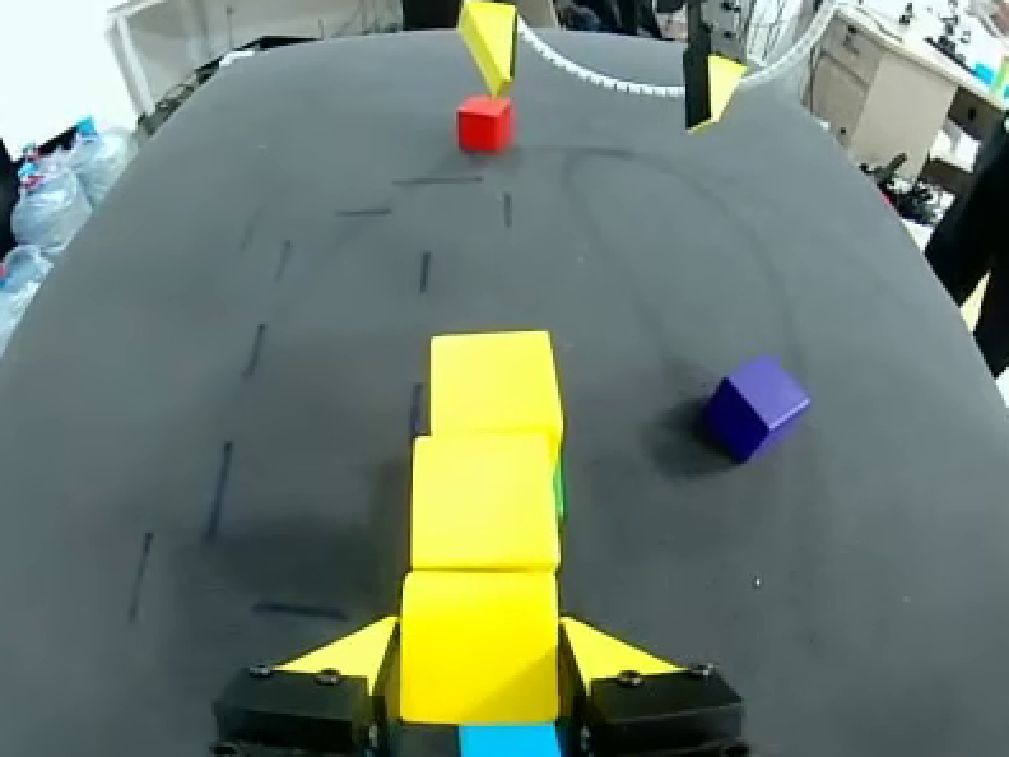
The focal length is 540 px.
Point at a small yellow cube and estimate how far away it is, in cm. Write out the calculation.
Location: (490, 378)
Edges: (431, 396), (559, 396)
Size in the image = 559 - 431 = 128 px
Real size ≈ 3.0 cm
Depth = focal length × real size / size in the image = 540 × 3.0 / 128 = 12.7 cm
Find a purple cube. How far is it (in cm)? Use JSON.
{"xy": [755, 403], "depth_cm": 19.7}
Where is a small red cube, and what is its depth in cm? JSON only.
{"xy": [485, 118], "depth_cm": 32.6}
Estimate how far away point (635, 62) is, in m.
0.466
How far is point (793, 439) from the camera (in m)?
0.223
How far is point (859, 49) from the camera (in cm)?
112.5
